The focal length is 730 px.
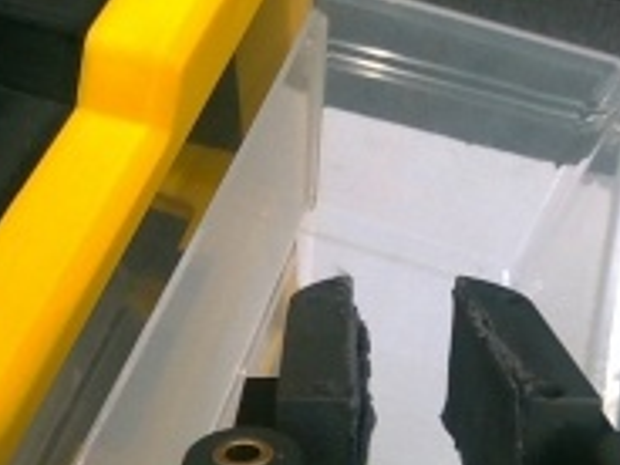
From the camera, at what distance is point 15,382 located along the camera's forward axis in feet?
0.310

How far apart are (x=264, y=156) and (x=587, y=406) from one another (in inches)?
3.63

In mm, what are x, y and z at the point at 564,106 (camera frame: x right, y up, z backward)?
(56, 27, -160)

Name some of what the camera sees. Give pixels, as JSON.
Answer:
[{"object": "pulled-out clear drawer", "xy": [571, 227]}]

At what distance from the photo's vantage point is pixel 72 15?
12.0 centimetres

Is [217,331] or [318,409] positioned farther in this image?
[217,331]

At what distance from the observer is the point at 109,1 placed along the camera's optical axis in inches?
4.80

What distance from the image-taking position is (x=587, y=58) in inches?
5.87

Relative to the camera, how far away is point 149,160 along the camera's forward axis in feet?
0.383

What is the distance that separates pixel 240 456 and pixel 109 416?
4.1 cm

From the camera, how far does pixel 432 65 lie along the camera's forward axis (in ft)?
0.541

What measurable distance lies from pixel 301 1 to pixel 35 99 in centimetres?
6.3

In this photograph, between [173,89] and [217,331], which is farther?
[217,331]

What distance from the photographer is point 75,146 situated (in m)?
0.115

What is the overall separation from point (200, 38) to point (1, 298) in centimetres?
5.2

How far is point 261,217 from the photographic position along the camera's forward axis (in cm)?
16.5

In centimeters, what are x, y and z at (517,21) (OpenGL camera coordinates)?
(37.7, 37.9, -134.3)
